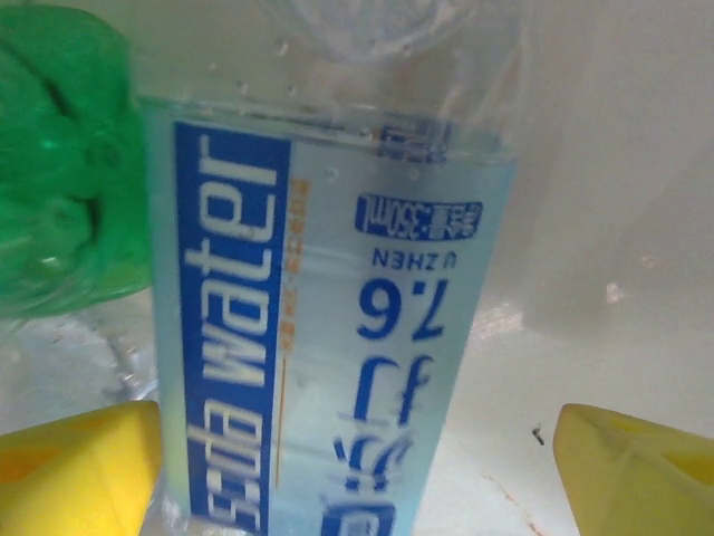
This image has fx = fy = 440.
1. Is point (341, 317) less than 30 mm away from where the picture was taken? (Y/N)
N
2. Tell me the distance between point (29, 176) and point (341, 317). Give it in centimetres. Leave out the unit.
5.9
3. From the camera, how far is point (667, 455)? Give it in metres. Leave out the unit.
0.070
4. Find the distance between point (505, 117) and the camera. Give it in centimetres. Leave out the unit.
9.6
